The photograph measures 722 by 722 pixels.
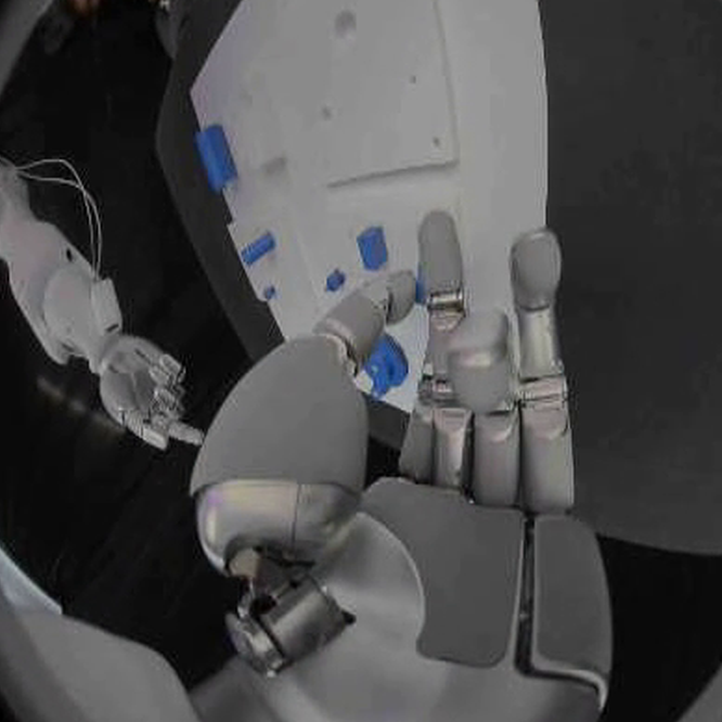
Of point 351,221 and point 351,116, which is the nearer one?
point 351,116

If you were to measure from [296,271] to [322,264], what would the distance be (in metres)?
0.042

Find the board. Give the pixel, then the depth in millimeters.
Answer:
(396, 67), 97 millimeters

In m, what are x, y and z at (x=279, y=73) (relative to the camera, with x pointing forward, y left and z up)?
(0.143, 0.073, 0.182)

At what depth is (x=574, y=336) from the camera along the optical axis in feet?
0.421

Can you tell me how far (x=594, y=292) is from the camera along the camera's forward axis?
104mm

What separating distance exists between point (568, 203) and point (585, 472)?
22.0 centimetres

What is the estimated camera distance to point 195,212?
0.442 meters

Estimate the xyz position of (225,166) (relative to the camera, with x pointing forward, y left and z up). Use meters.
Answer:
(0.237, 0.166, 0.178)

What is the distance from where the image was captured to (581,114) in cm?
6.2

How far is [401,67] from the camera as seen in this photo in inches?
3.76

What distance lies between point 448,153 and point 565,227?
0.245ft

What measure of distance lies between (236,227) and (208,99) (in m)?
0.145

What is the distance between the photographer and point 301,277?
273 mm

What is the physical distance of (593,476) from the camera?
0.175 meters

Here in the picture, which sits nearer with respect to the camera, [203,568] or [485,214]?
[485,214]

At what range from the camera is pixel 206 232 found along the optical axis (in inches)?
17.93

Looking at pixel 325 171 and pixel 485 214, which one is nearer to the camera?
pixel 485 214
